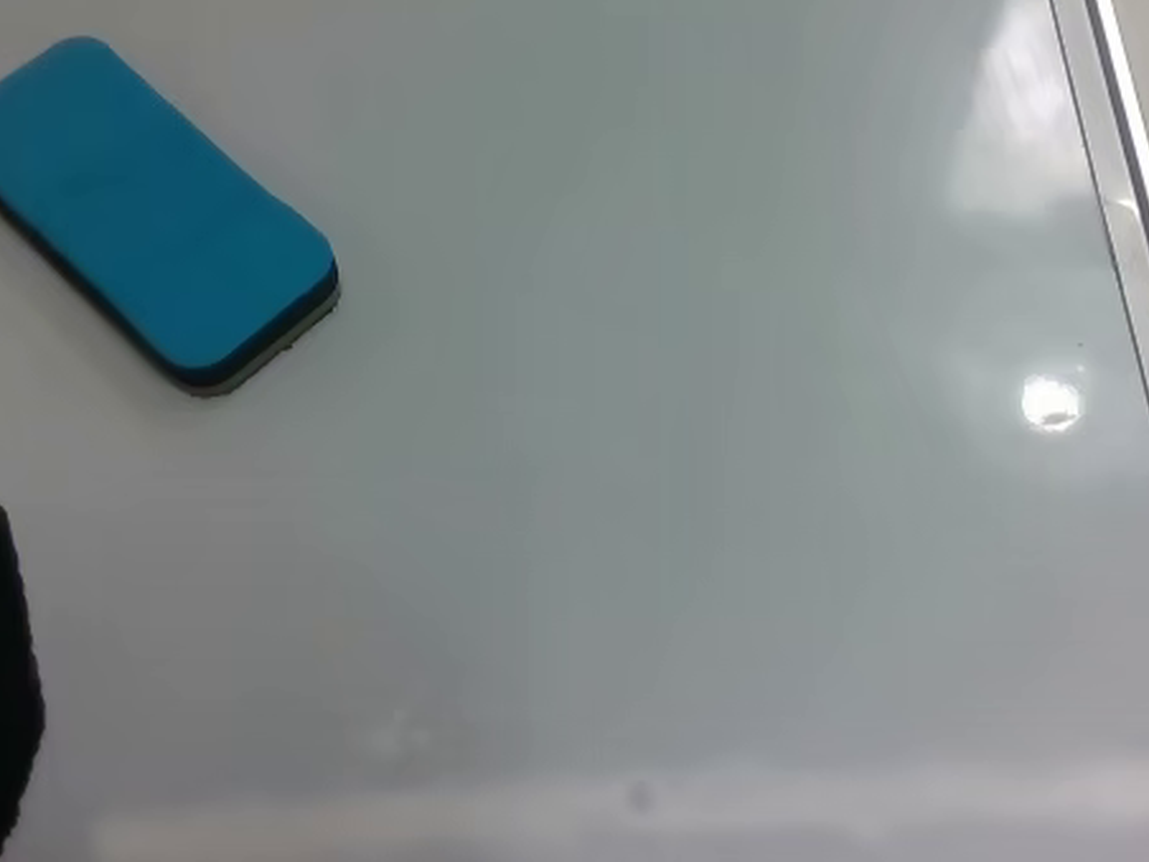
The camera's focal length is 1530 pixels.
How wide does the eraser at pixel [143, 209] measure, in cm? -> 5.1 cm
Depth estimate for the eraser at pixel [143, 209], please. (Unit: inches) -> 15.6 in
